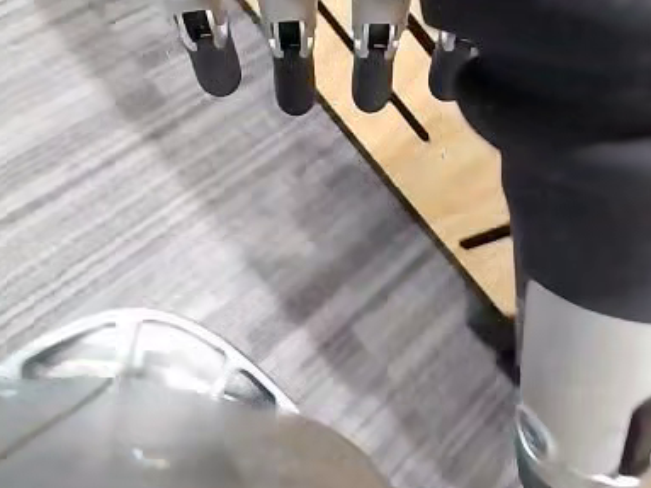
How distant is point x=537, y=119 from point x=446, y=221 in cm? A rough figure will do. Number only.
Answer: 58
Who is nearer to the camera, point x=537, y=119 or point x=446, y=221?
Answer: point x=537, y=119
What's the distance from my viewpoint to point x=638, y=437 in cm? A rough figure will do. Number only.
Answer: 9
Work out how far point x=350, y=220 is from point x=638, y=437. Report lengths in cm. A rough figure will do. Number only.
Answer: 60
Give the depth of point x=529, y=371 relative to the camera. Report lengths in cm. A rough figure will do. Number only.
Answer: 9
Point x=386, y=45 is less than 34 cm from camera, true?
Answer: yes
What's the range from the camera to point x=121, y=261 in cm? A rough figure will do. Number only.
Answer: 60
